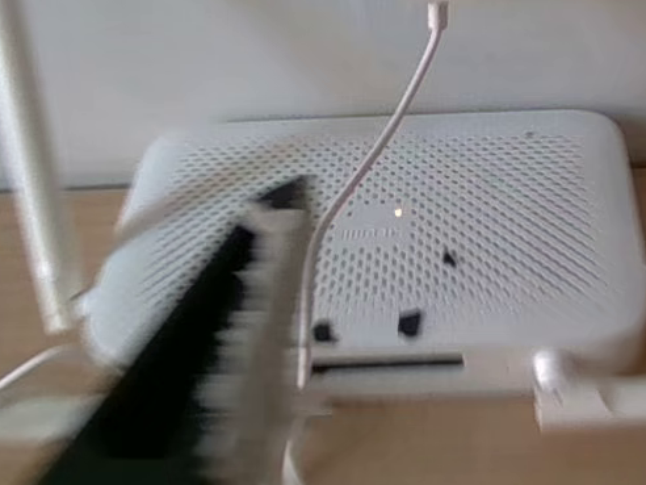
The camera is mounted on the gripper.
At what distance from the camera does the spot at <163, 17> appear? I need it in mm.

345 millimetres

Quick one: depth of the spot at <605, 71>? I need it in mm.

333 millimetres

is the camera less than 200 millimetres away from the spot at <566, 121>
True or false?

false

Find the distance between the spot at <134, 134> and the camera. I need it in mm.

388 millimetres

What is the distance between the camera and the spot at <221, 111>? I need it in mm.

373 millimetres

